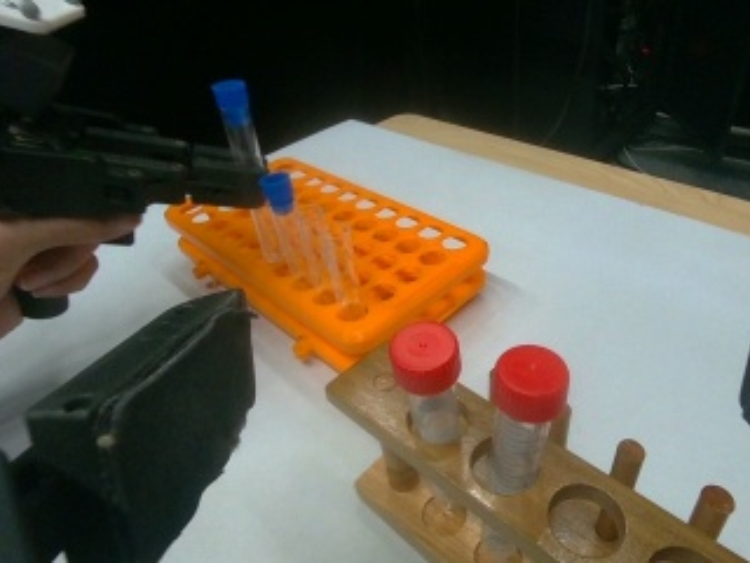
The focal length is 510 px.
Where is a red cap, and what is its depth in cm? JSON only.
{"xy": [530, 381], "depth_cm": 13.7}
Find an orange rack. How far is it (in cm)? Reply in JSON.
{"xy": [418, 256], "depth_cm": 33.2}
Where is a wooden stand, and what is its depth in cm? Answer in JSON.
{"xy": [577, 519], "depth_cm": 17.3}
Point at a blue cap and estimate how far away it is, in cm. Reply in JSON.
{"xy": [277, 186], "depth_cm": 27.1}
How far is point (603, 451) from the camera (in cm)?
26.6
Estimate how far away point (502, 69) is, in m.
1.584
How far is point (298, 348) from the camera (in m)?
0.317
